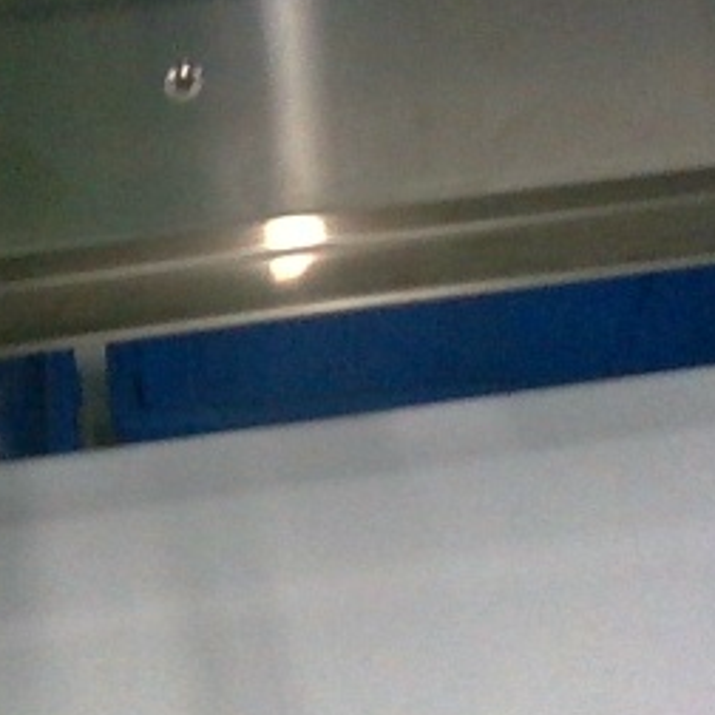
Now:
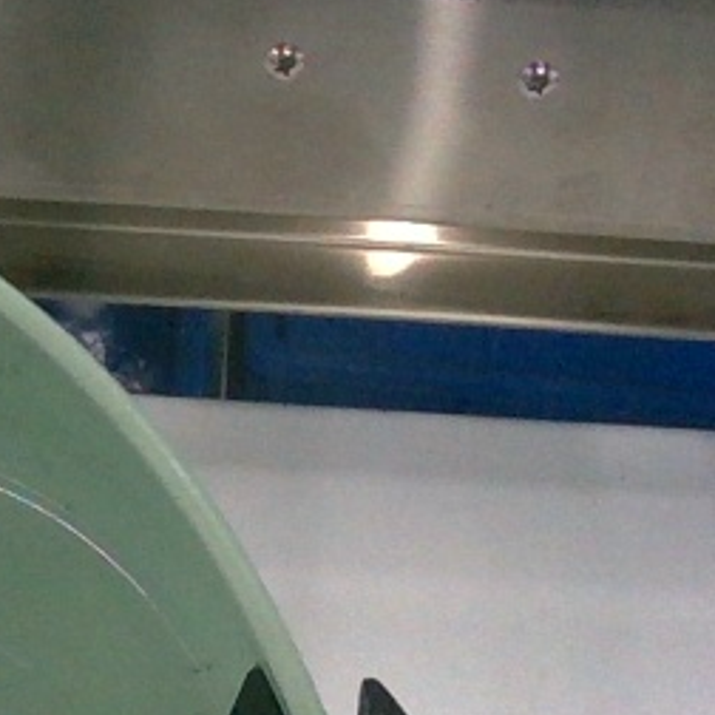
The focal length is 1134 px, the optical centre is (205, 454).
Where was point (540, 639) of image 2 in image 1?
[361, 624]
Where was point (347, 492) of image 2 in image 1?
[156, 522]
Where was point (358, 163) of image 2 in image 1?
[44, 192]
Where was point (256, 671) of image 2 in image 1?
on the gripper
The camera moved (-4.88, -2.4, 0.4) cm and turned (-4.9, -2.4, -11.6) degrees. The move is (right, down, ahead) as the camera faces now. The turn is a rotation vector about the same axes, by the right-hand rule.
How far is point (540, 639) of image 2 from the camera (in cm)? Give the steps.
Same point in image 1: (361, 624)
Lens distortion: small
Corrected for the turn = (361, 624) rotated by (4.9, 2.4, 11.6) degrees = (380, 560)
Parallax in x = 380 - 540 = -160 px
Pixels from centre = 380 - 205 = 175 px
Depth = (focal length * move right - pixels from centre * move ahead) / parallax = (1134 * (-4.88) - 175 * 0.4) / (-160) = (-5533.92 - 70) / (-160) = -5603.92 / (-160) = 35.0 cm
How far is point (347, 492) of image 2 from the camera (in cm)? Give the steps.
Same point in image 1: (156, 522)
Lens distortion: small
Corrected for the turn = (156, 522) rotated by (4.9, 2.4, 11.6) degrees = (200, 419)
Parallax in x = 200 - 347 = -147 px
Pixels from centre = 200 - 205 = -5 px
Depth = (focal length * move right - pixels from centre * move ahead) / parallax = (1134 * (-4.88) - (-5) * 0.4) / (-147) = (-5533.92 - (-2)) / (-147) = -5531.92 / (-147) = 37.6 cm
